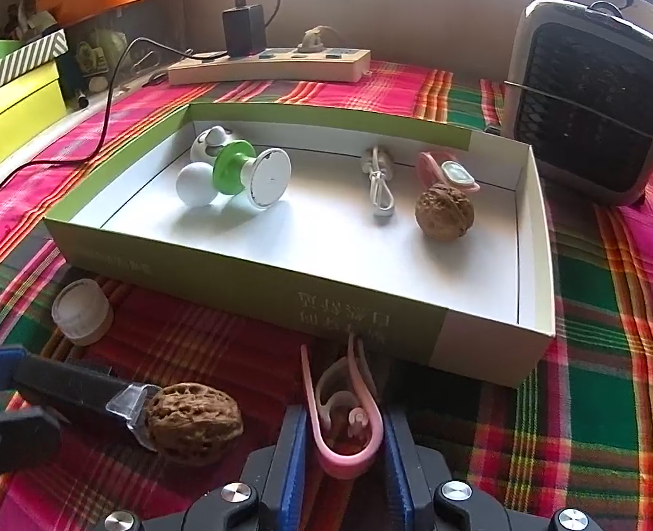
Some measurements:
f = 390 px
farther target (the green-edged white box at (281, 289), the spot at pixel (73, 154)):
The spot at pixel (73, 154)
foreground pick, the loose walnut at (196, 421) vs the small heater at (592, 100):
The loose walnut
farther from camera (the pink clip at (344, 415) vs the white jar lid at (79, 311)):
The white jar lid
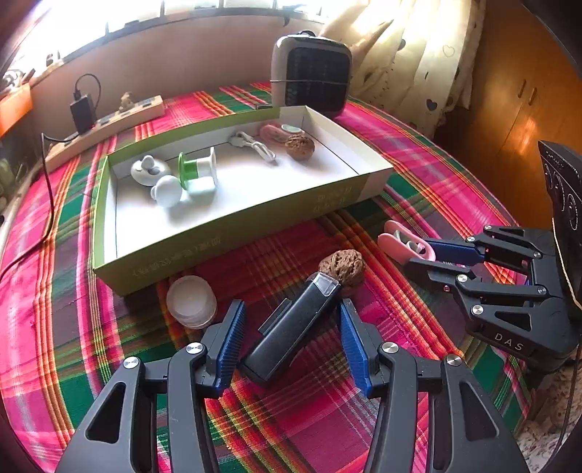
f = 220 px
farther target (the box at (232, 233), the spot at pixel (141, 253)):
The box at (232, 233)
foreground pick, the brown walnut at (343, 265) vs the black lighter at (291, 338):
The black lighter
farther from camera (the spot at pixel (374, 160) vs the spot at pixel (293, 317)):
The spot at pixel (374, 160)
